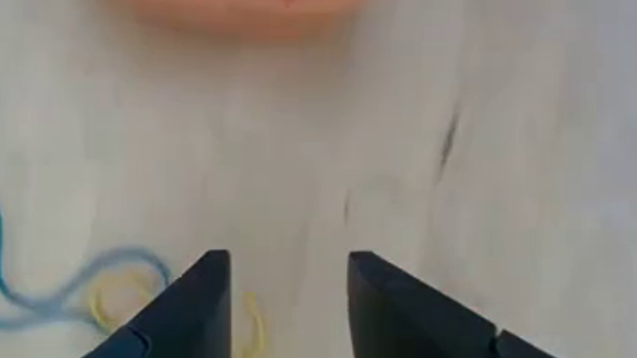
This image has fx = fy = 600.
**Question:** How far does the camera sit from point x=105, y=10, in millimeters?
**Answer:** Approximately 255 mm.

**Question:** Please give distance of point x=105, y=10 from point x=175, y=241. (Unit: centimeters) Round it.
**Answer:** About 11 cm.

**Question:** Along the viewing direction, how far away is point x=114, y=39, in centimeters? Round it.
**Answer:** Roughly 25 cm.

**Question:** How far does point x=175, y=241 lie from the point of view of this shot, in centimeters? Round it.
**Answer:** It's about 25 cm away.

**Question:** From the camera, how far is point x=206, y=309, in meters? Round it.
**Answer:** Depth: 0.08 m.

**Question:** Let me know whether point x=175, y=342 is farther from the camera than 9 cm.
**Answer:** No

